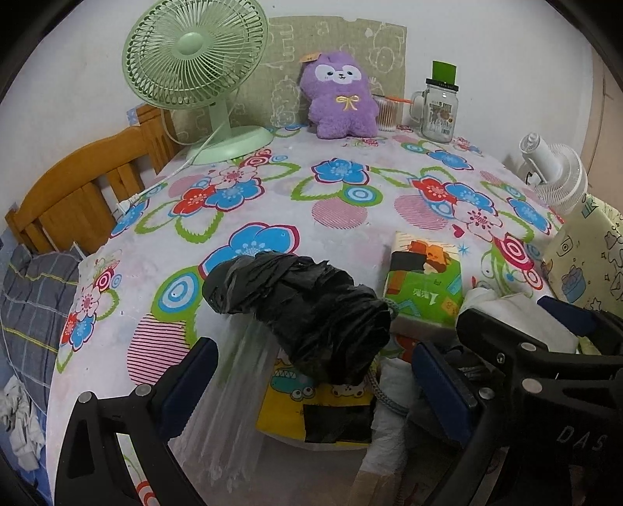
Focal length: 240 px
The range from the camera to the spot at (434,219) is 21.6 cm.
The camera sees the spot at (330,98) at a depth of 34.7 cm.
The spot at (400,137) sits 40.3 cm from the camera.
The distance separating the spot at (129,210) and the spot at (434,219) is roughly 40.3 cm.
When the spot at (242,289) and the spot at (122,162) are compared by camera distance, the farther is the spot at (122,162).
